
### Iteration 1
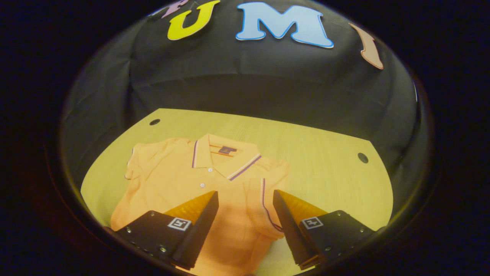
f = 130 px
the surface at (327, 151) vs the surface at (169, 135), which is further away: surface at (169, 135)
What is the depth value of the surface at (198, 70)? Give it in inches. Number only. 15.8
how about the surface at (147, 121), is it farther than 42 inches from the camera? No.

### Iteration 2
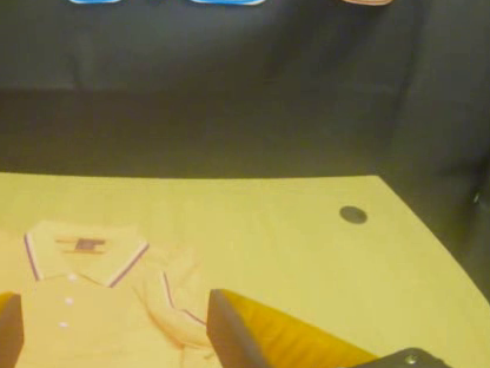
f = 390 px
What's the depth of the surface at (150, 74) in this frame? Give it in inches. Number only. 24.2
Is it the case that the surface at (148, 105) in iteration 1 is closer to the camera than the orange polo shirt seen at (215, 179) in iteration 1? No.
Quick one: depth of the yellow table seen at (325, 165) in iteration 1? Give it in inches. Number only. 10.6

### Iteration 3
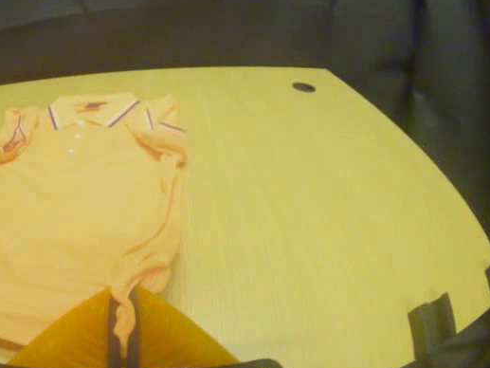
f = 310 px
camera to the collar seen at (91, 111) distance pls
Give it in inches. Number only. 18.8
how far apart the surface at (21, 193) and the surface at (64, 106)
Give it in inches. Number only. 10.0

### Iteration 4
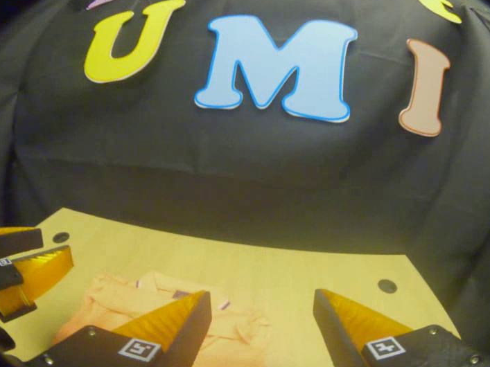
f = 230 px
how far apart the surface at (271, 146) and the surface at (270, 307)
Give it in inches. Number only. 14.8
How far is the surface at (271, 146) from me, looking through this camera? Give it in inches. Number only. 18.9
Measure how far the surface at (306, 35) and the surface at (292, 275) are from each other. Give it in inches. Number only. 24.4
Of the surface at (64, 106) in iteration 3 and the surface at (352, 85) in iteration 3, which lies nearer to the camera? surface at (64, 106) in iteration 3

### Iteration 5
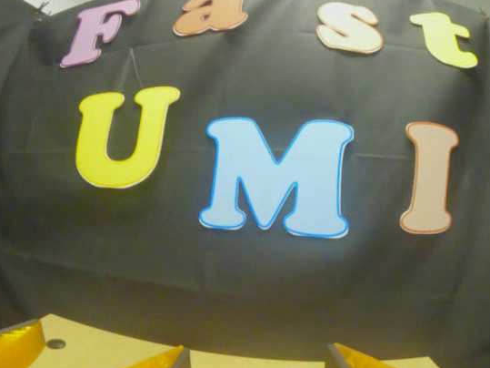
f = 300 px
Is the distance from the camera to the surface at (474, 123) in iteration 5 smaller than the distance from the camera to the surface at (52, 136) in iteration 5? Yes.
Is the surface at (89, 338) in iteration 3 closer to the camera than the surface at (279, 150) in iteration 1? Yes.
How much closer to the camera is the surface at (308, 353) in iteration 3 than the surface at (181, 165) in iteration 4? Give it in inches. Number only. 10.5
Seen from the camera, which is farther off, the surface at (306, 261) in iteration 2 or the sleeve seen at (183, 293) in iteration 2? surface at (306, 261) in iteration 2
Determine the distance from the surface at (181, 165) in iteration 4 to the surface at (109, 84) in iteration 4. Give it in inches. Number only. 13.6
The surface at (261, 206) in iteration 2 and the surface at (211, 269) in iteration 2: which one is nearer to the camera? surface at (211, 269) in iteration 2
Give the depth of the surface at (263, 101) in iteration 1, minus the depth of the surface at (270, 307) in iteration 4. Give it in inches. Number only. 3.2
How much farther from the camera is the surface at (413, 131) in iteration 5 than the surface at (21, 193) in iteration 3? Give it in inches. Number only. 12.1
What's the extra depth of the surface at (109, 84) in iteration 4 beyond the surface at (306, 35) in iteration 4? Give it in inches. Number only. 3.0
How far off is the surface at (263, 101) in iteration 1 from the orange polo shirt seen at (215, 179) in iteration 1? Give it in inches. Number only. 13.5
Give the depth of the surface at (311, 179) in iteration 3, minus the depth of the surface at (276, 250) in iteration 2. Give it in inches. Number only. -5.6
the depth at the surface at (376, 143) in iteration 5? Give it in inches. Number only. 25.1
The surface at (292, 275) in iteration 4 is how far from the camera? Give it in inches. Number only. 17.1
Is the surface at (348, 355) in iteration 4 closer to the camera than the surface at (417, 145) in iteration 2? Yes.
